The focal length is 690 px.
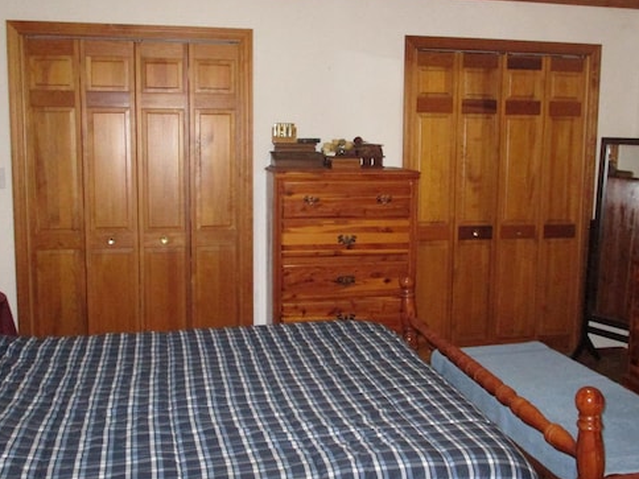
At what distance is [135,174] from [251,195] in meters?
0.68

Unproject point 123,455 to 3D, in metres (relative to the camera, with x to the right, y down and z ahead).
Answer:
(-0.50, 0.55, 1.78)

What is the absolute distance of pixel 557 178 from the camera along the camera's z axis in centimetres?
455

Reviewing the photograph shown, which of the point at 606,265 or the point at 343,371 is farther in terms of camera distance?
the point at 606,265

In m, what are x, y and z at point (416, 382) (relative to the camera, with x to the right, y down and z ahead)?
(0.31, 0.46, 2.24)

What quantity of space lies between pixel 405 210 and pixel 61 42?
2.14m

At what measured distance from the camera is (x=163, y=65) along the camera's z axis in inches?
156

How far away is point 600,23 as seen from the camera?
4449 mm

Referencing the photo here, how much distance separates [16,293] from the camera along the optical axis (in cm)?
401

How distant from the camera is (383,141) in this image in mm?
4269

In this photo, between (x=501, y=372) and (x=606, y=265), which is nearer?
(x=501, y=372)

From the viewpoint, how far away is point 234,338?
2726 millimetres

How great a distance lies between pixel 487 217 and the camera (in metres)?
4.49

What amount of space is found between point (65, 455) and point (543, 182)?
3591 millimetres

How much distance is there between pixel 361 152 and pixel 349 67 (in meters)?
0.61

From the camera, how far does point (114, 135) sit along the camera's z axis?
3.99 meters

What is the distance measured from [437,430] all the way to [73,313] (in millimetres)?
2826

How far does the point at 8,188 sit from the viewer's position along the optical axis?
3.93 meters

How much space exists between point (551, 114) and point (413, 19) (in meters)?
1.11

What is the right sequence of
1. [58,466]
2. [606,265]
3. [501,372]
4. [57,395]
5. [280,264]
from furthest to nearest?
1. [606,265]
2. [280,264]
3. [501,372]
4. [57,395]
5. [58,466]

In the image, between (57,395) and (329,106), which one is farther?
(329,106)

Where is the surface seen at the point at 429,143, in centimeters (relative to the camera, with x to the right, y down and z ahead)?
(70, -61, 434)

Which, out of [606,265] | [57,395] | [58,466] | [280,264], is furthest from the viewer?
[606,265]
